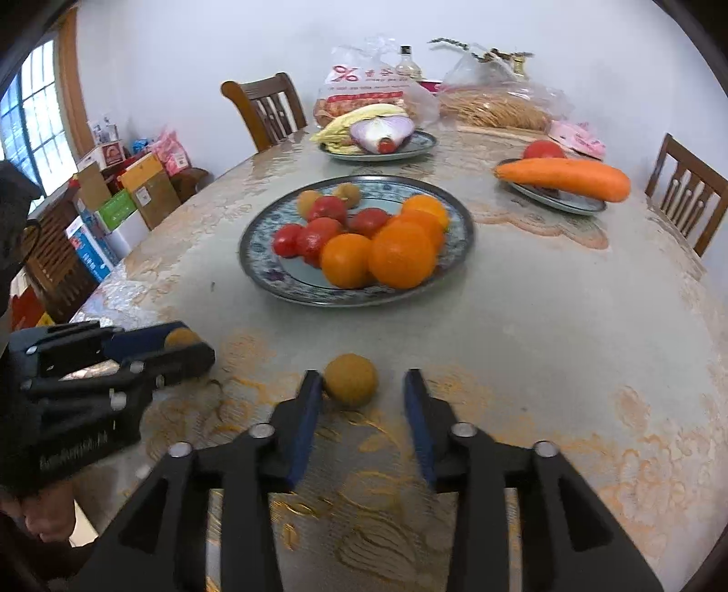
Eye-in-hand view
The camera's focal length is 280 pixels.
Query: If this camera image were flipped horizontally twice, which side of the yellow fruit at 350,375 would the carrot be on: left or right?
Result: Right
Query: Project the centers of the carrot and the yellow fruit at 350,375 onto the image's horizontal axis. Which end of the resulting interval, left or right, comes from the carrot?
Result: Right
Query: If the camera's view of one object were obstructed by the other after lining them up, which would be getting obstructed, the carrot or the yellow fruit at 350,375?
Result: The carrot
